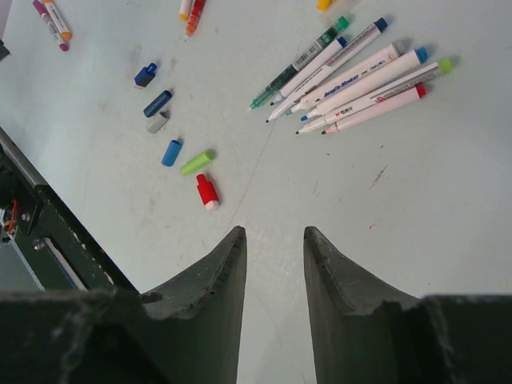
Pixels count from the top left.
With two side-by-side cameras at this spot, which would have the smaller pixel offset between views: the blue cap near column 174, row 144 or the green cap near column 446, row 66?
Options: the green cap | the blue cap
the blue cap
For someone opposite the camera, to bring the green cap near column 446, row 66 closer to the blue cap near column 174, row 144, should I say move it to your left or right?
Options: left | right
right
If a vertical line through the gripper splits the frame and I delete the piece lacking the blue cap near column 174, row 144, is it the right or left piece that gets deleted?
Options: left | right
right
